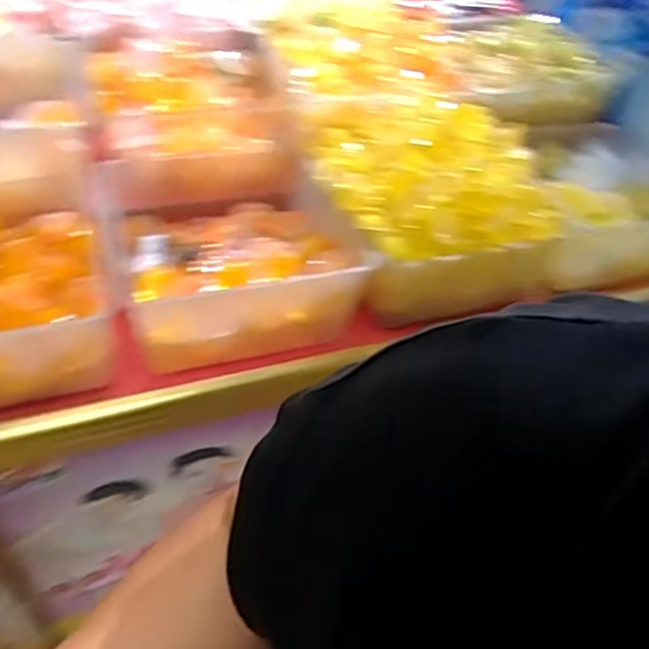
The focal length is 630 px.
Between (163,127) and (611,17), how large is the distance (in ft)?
2.701

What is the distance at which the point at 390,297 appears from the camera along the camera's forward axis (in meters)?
0.837

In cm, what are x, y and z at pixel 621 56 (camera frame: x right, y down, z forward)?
(52.1, -47.0, 109.9)

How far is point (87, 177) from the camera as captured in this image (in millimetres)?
857

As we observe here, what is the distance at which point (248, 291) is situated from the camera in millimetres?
726

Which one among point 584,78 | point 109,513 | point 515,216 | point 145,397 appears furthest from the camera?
point 584,78

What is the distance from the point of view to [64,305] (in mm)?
743

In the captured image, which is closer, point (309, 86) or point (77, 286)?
point (77, 286)

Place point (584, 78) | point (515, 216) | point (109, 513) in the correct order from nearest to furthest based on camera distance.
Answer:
point (515, 216), point (109, 513), point (584, 78)

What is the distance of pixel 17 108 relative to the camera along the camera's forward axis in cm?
97.2

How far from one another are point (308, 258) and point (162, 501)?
46.2cm

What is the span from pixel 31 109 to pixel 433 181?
0.621 m

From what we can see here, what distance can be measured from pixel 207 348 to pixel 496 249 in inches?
15.42

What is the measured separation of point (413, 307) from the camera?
0.871 meters

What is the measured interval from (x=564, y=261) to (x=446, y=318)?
0.184 metres

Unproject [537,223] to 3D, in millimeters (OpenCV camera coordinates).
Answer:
(286, -135, 841)

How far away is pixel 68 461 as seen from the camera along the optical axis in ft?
2.615

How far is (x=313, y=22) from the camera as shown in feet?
3.705

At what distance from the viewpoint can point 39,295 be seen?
739 mm

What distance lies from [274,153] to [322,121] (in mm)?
86

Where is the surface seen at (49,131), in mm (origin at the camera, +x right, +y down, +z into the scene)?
(-346, -243, 788)

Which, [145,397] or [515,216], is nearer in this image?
[145,397]

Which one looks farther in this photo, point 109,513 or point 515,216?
point 109,513
